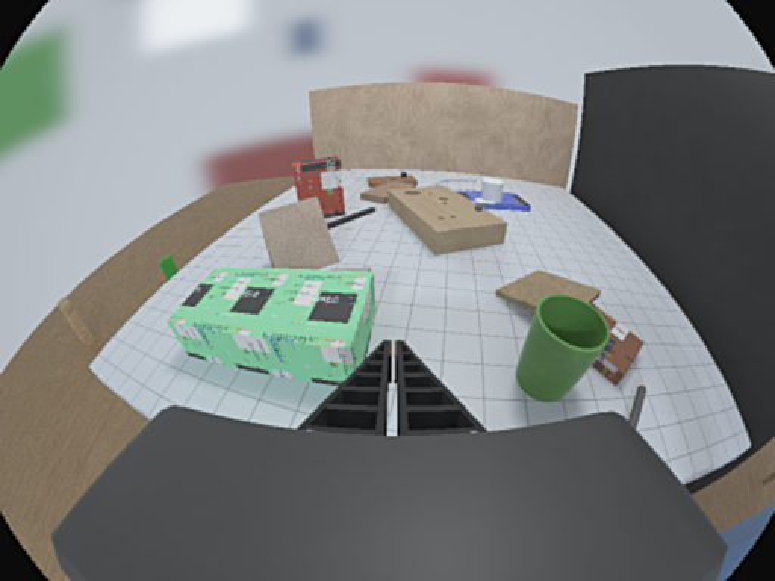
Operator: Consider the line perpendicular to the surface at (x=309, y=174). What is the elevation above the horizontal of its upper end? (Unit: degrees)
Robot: 0
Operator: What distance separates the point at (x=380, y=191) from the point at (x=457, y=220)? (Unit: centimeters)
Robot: 22.7
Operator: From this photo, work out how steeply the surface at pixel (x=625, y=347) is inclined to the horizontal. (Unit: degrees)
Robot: 0
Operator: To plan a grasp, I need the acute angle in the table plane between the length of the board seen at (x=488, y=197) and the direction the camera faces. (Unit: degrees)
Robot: 89
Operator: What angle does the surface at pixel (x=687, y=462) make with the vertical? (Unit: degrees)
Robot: 90
